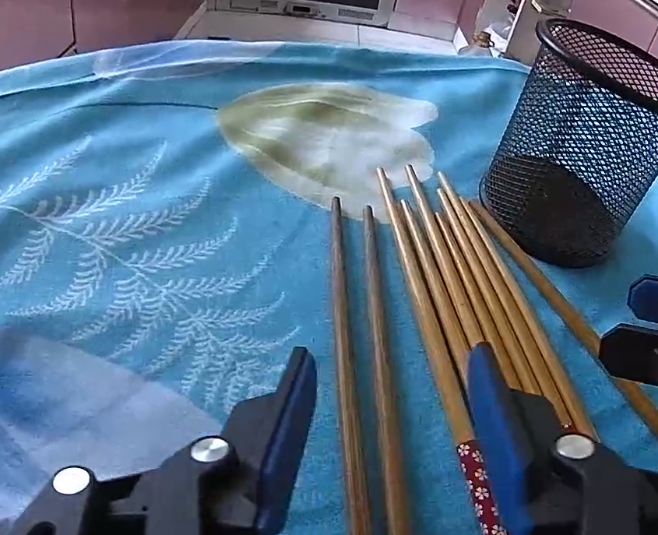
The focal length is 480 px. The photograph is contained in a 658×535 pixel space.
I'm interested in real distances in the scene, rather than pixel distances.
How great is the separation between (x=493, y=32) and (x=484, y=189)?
1931mm

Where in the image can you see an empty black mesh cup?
(592,142)

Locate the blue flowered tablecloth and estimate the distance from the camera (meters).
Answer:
(75, 216), 0.198 meters

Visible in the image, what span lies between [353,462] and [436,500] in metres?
0.030

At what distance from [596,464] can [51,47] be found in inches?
43.70

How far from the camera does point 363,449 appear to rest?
15.0 cm

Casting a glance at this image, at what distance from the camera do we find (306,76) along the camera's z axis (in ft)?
0.972

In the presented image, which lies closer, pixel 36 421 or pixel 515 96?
pixel 36 421

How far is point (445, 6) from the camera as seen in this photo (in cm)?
215.9

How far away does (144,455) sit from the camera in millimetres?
138

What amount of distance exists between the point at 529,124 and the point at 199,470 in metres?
0.194

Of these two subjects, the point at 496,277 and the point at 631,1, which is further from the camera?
the point at 631,1

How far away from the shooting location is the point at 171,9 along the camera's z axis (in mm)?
1619

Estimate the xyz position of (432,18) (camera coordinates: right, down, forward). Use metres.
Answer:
(0.514, -1.300, 2.216)

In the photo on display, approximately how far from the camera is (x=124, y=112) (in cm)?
24.9

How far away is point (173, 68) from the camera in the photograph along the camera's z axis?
274 mm

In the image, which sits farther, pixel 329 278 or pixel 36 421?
pixel 329 278

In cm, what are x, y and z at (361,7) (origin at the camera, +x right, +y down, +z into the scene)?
(13.8, -133.0, 219.9)

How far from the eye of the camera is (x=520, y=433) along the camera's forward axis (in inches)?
3.22
